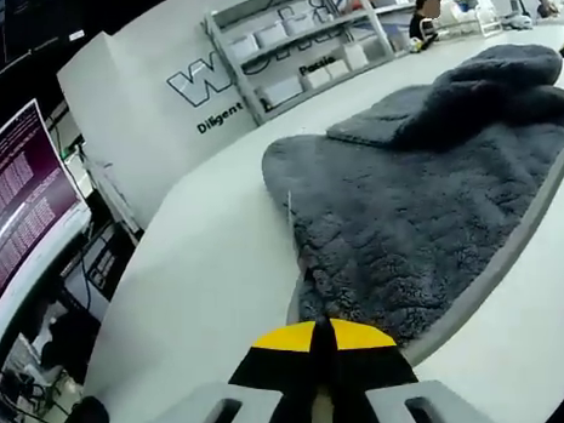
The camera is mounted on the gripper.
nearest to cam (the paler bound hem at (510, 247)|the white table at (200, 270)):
the paler bound hem
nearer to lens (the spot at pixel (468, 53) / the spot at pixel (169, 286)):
the spot at pixel (169, 286)
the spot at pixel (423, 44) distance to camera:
1005 mm
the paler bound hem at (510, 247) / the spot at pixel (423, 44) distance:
1434 mm
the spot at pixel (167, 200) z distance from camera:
850 mm
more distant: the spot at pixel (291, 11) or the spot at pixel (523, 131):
the spot at pixel (291, 11)
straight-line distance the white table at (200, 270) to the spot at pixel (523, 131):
338 mm
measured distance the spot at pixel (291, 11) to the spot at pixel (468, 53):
2569 mm
